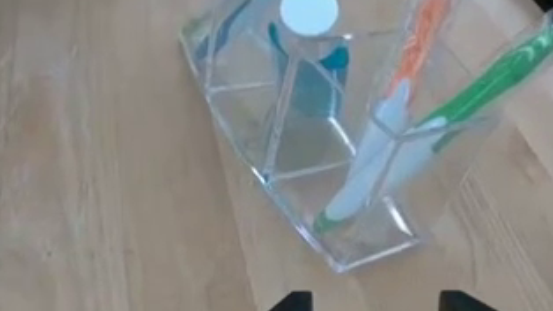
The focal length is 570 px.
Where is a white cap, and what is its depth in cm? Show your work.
Position in the image: (310, 9)
Edge pixels: (280, 9), (339, 9)
Apparent size = 339 - 280 = 59 px
Actual size ~ 2.5 cm
Distance = focal length * actual size / apparent size = 570 * 2.5 / 59 = 24.2 cm
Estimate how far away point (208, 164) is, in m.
0.268
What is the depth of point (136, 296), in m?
0.213
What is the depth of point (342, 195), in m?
0.240
